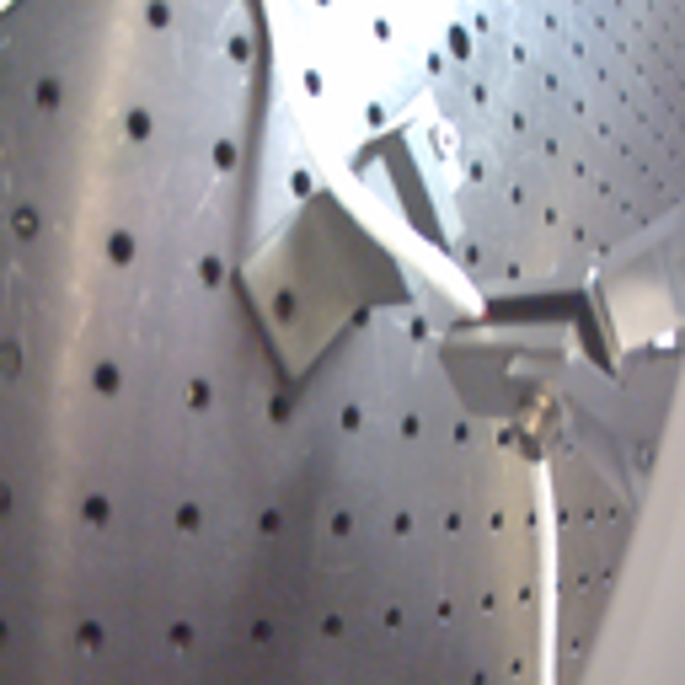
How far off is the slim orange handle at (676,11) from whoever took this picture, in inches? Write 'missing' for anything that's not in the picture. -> missing
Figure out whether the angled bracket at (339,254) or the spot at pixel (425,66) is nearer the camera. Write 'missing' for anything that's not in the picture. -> The angled bracket at (339,254)
